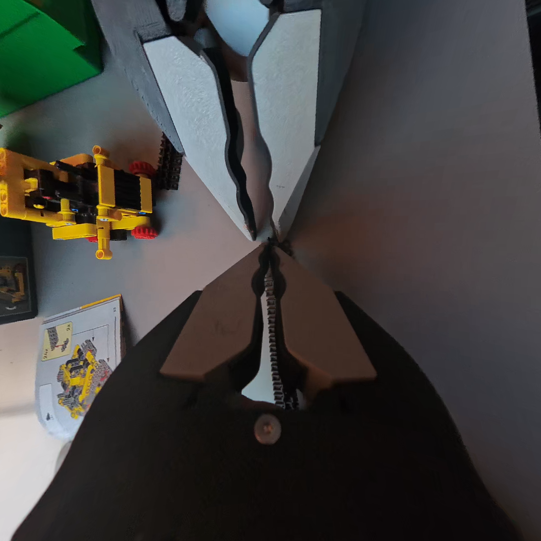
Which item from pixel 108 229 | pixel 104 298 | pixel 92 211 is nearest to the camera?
pixel 92 211

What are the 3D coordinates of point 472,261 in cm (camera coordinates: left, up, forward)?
(-11.2, 0.5, 12.5)

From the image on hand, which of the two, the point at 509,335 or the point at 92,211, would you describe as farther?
the point at 92,211

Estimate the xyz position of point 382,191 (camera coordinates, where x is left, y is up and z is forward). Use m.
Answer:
(-0.068, 0.048, 0.138)

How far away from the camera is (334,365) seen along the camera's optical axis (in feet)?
0.221

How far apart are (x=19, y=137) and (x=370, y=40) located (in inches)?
12.93

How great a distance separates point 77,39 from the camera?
0.161 meters

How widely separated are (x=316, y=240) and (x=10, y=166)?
187 millimetres

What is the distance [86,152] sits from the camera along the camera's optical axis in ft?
0.672

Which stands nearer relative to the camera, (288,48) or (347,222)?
(288,48)

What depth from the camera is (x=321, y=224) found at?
0.148 metres

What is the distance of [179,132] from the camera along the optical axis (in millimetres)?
104

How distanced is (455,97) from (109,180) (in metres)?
0.209

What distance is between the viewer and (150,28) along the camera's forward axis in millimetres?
81

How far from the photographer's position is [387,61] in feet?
0.444

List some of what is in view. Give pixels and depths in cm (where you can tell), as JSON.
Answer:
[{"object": "dark box", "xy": [14, 286], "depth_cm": 20.9}, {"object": "green box", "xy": [38, 52], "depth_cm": 17.1}, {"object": "black lego track chain", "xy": [272, 322]}, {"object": "grey table", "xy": [410, 175], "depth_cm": 13.3}]

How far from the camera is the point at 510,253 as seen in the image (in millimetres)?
120

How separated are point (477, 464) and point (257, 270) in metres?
0.162
